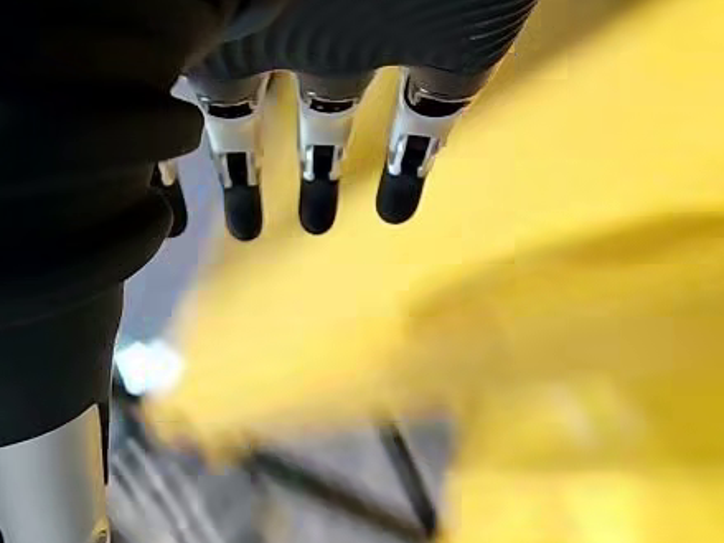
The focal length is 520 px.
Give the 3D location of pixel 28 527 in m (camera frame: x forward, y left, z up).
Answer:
(0.069, 0.049, -0.038)

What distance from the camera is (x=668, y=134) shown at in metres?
0.238

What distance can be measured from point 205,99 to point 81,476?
0.098 meters

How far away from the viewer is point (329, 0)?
79 millimetres

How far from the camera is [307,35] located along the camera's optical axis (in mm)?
87

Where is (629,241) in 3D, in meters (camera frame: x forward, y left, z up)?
(0.240, -0.109, 0.011)

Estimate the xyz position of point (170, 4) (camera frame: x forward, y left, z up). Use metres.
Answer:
(0.052, 0.019, 0.027)

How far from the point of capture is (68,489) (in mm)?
71

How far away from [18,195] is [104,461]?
52 mm

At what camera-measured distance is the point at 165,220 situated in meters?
0.067

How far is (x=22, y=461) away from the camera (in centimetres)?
6.4

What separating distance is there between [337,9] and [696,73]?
0.211 m

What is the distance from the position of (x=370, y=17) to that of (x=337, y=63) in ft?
0.040

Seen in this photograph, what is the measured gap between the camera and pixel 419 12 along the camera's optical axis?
0.281ft

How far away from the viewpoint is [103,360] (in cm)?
6.9

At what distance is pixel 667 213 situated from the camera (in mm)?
231

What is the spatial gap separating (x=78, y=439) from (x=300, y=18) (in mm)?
71
